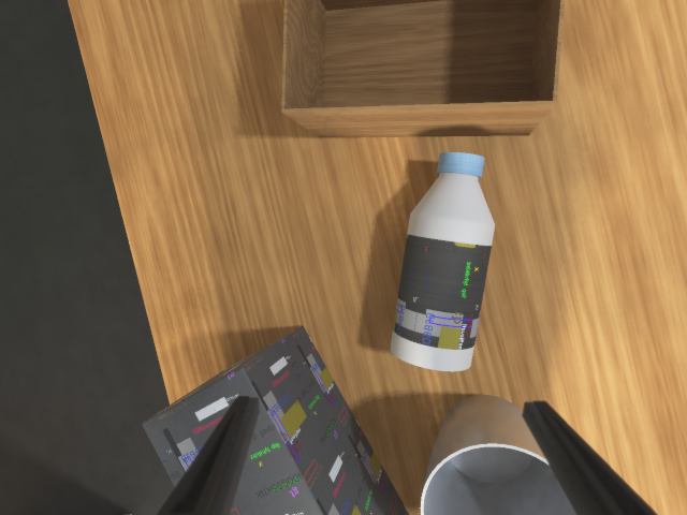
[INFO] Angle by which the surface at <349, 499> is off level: 90°
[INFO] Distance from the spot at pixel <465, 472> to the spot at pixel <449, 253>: 7 in
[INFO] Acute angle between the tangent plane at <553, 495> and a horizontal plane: 83°
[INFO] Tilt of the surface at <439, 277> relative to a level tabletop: 4°
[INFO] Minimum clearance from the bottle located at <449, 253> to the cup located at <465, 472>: 1 in
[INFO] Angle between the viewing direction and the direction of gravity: 15°
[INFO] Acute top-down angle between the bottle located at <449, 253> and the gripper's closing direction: 83°
